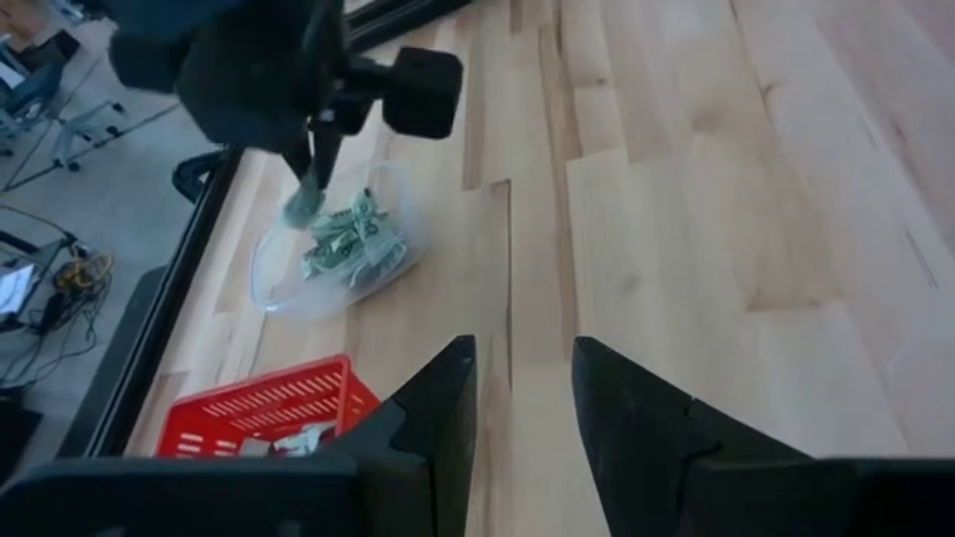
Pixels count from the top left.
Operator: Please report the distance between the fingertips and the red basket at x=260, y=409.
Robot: 10.8 in
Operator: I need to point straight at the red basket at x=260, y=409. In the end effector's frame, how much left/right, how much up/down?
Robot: 6.3 in to the left, 5.5 in down
